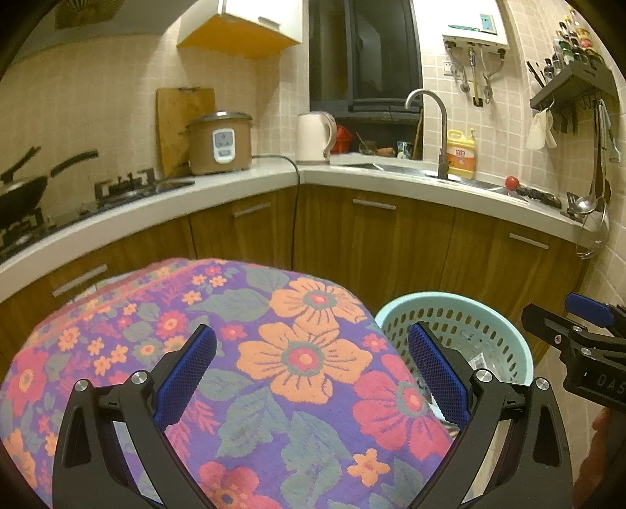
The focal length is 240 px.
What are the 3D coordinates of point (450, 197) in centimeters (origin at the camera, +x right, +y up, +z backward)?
(37.7, 17.0, -57.0)

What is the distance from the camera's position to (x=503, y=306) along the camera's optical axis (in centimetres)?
57.8

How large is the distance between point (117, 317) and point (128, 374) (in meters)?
0.120

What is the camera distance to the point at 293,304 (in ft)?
0.956

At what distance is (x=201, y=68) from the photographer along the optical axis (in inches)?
32.51

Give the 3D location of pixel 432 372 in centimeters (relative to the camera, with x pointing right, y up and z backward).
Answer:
(4.9, -4.6, -8.2)

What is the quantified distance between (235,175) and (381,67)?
1.092 metres

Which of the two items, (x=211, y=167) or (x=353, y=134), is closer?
(x=211, y=167)

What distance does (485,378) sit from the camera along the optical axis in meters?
0.059

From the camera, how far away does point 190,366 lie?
80mm

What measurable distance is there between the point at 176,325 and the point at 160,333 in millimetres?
24

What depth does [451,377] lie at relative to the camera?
0.068m

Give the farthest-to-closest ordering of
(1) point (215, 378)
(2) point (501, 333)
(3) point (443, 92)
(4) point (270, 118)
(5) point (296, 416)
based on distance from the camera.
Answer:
1. (4) point (270, 118)
2. (3) point (443, 92)
3. (2) point (501, 333)
4. (1) point (215, 378)
5. (5) point (296, 416)

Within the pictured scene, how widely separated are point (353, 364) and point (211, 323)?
166 millimetres

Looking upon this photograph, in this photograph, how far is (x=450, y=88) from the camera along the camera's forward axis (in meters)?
0.814

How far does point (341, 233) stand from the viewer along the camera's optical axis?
0.834 meters

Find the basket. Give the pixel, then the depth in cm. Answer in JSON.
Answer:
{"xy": [505, 333], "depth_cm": 30.1}

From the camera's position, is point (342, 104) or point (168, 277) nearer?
point (168, 277)
